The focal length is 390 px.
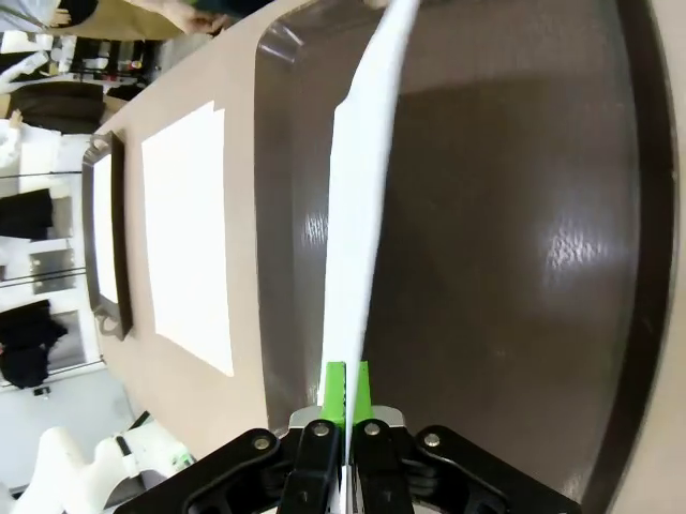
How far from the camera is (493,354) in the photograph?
0.209 metres

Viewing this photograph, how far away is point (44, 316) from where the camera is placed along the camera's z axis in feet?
11.539

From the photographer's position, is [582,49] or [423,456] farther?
[582,49]

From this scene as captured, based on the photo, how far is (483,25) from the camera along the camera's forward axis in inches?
7.13

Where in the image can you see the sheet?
(359, 214)

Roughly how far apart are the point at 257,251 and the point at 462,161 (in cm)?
17.3

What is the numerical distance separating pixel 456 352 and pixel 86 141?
4.748m

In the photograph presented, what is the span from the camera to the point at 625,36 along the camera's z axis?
13.1 cm

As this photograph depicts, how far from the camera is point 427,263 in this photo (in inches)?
9.12

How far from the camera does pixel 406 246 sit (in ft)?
0.786

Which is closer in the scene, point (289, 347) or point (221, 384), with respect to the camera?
point (289, 347)

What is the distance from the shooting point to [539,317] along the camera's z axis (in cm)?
18.9

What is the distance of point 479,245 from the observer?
8.18 inches

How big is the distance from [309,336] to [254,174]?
13.8cm

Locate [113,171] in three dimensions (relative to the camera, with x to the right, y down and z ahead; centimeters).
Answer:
(-39.9, -17.0, 56.6)

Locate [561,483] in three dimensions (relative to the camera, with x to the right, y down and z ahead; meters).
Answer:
(0.131, 0.129, 0.181)

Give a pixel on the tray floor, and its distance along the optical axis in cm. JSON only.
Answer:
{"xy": [515, 214], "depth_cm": 19.2}

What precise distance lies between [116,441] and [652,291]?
1.022 meters

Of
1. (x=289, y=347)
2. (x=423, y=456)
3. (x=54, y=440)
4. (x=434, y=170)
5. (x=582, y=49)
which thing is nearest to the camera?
(x=423, y=456)
